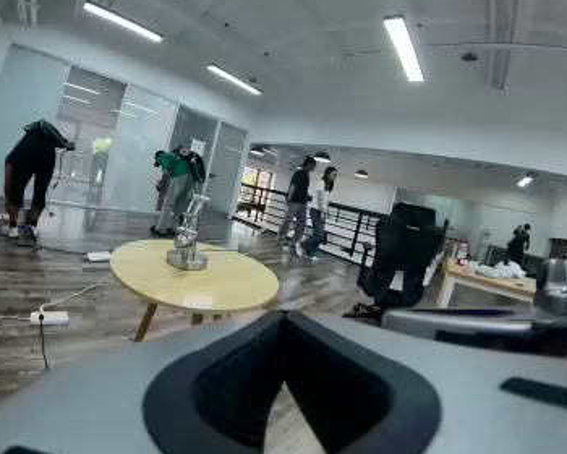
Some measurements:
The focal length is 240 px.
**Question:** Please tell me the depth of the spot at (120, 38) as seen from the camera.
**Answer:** ~313 centimeters

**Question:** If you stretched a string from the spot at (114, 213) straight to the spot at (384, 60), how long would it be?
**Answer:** ~551 centimeters

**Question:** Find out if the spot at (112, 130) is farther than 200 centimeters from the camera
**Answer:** Yes

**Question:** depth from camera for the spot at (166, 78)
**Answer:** ~403 centimeters

